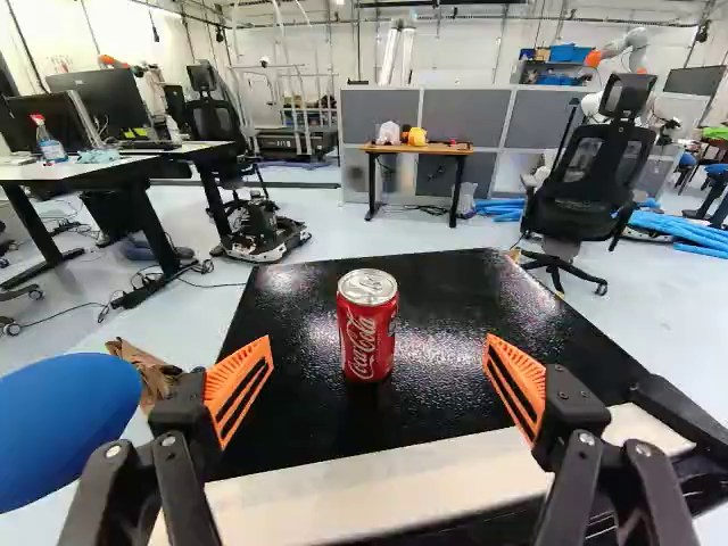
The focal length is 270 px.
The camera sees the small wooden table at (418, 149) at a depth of 2.31 m.
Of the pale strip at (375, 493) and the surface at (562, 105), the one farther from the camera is the surface at (562, 105).
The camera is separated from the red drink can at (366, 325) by 0.24 m.
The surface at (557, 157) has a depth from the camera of 2.01 m.
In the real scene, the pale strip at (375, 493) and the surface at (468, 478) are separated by 0.07 m, point to point.
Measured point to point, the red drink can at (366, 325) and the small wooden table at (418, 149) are 2.41 m apart.
